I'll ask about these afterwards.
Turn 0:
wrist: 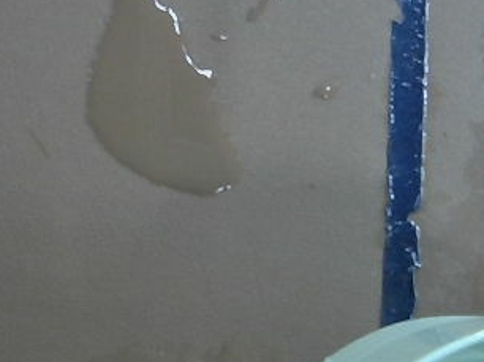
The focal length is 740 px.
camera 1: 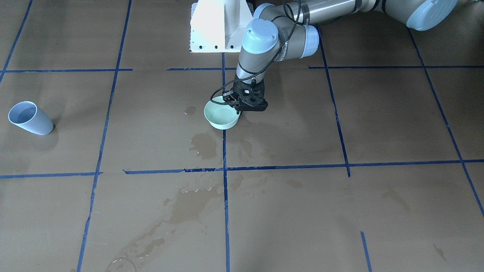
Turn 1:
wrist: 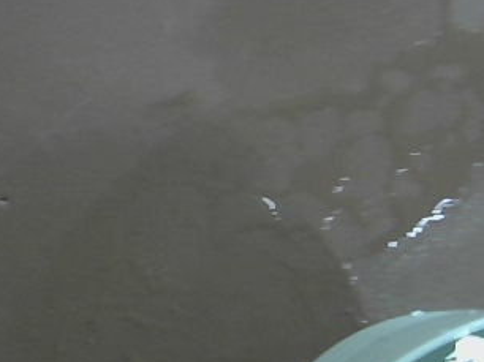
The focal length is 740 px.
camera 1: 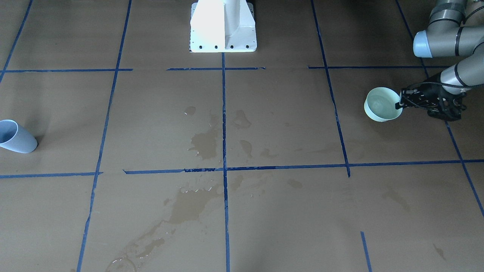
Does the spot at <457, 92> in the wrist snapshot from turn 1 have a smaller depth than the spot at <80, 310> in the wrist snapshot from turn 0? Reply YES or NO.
NO.
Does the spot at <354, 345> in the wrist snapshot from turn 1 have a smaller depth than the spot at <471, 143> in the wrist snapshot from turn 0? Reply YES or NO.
YES.
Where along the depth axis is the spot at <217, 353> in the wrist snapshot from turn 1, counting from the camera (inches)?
9
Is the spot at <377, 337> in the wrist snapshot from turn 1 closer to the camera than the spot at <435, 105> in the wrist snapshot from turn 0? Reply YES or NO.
YES.
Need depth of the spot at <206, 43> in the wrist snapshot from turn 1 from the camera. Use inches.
8
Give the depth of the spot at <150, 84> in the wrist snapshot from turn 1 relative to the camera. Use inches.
8
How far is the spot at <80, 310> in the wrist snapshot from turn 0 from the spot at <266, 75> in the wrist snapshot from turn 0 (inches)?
3
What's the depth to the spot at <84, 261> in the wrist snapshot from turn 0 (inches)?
7
